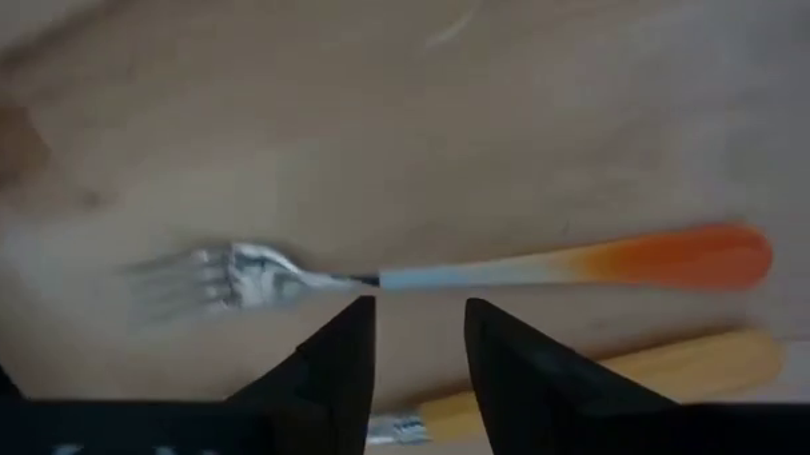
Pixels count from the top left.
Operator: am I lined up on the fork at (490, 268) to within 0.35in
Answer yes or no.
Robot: no
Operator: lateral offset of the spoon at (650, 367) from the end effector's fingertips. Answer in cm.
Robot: right 7.0cm
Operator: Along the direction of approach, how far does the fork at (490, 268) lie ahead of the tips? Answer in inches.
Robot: around 0.8in
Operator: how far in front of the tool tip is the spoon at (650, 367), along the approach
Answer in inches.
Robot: around 0.5in
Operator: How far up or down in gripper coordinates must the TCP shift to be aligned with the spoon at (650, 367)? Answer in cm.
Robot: down 2.4cm
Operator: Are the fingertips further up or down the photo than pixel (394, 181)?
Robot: down
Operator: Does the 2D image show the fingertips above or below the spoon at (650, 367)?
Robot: above
